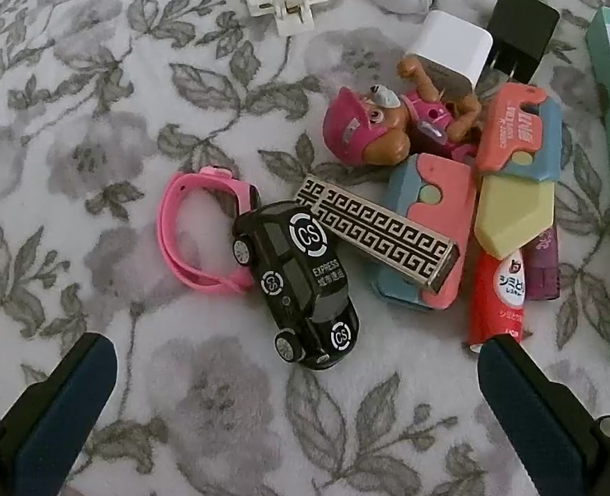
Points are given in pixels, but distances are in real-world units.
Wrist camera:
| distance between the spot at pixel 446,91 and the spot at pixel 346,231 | 10.0 centimetres |
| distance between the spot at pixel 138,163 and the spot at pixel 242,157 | 6.0 centimetres |
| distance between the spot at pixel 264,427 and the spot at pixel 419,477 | 7.4 centimetres |
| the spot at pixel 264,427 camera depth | 18.0 centimetres |
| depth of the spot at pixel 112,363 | 10.4 centimetres |
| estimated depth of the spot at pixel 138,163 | 22.2 centimetres |
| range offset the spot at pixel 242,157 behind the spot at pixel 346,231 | 4.2 centimetres |
